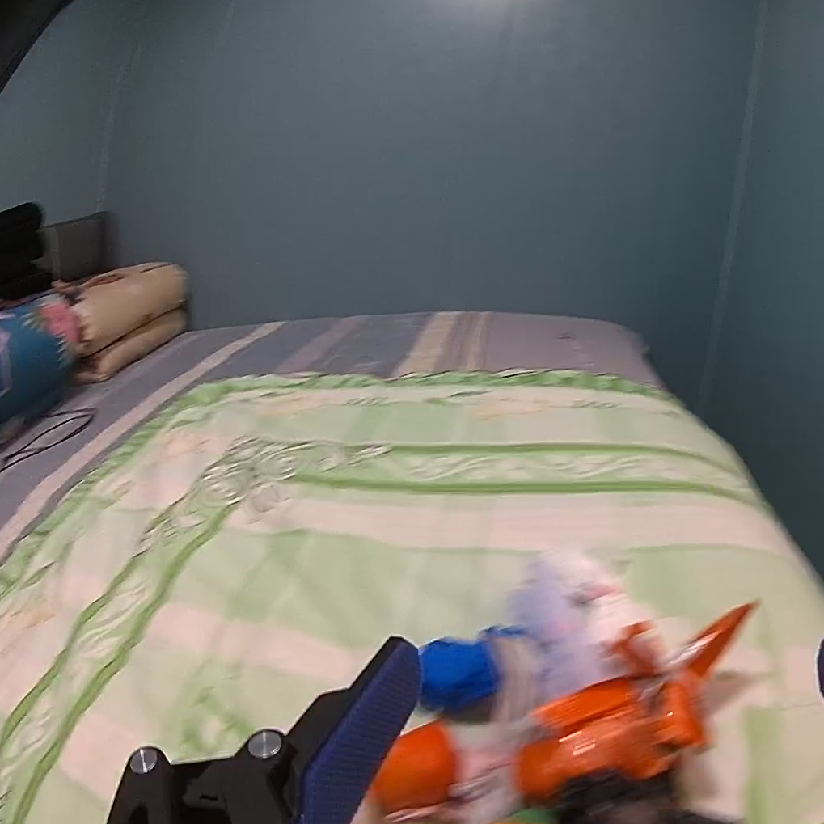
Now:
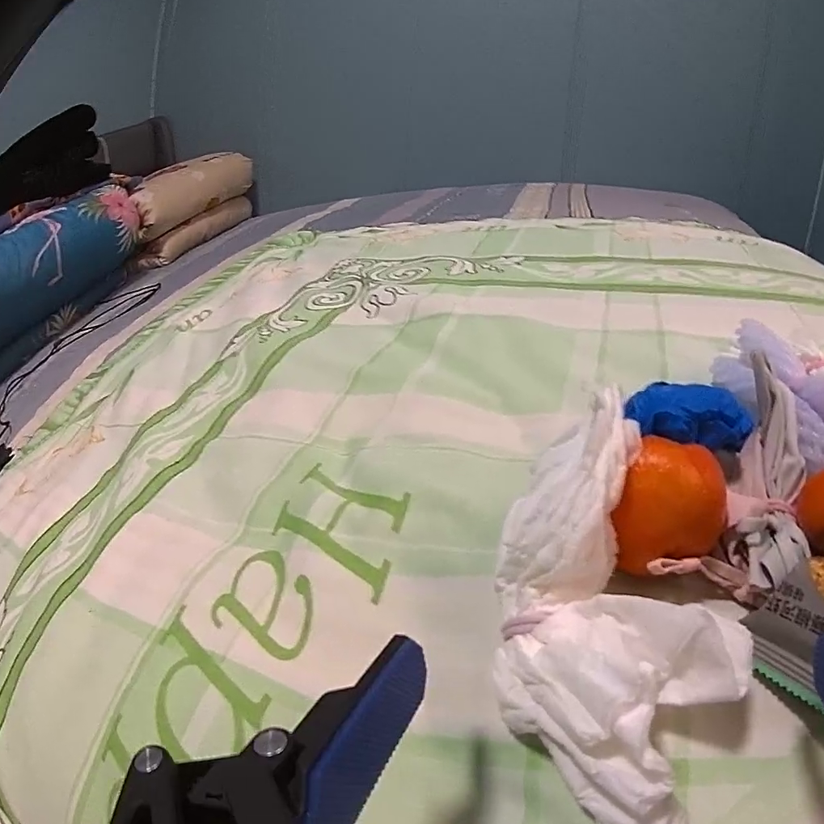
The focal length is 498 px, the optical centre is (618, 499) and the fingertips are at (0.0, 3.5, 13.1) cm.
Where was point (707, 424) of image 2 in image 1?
[463, 688]
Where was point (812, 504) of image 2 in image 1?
[518, 771]
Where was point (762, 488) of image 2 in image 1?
[496, 746]
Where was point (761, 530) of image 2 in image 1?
[482, 788]
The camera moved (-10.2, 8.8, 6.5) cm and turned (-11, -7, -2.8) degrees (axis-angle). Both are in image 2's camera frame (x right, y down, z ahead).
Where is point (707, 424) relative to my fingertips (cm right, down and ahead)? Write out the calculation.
Same point in image 1: (463, 688)
Lens distortion: too large to triangulate
Depth by eye ~ 22.7 cm
Right of the camera = (x - centre x) * depth / focal length = (707 - 618) * 22.7 / 498 = 4.1 cm
Down from the camera = (y - centre y) * depth / focal length = (424 - 499) * 22.7 / 498 = -3.4 cm
From the fingertips = (right, down, depth) - fingertips = (4.1, -3.4, 22.7) - (0.0, 3.5, 13.1) = (4.1, -6.9, 9.6) cm
Between the fingers? no
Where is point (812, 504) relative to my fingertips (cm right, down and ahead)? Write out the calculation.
Same point in image 1: (518, 771)
Lens distortion: too large to triangulate
Depth by eye ~ 18.1 cm
Right of the camera ~ 7.4 cm
Down from the camera ~ 0.2 cm
From the fingertips = (right, down, depth) - fingertips = (7.4, 0.2, 18.1) - (0.0, 3.5, 13.1) = (7.4, -3.3, 5.0) cm
Between the fingers? no
